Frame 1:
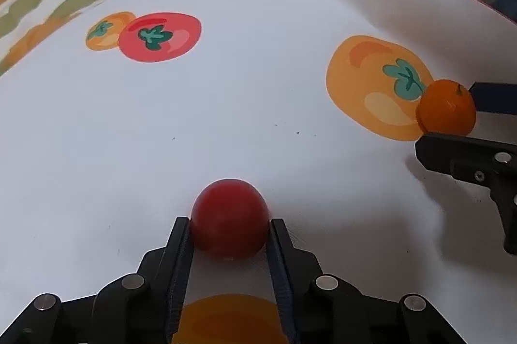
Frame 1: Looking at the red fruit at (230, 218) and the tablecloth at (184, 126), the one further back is the tablecloth.
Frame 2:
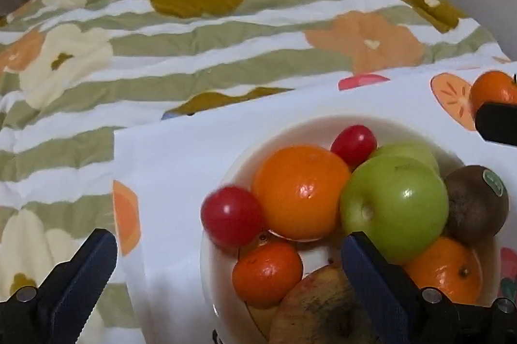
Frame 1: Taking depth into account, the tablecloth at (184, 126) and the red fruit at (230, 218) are 6.7 cm apart.
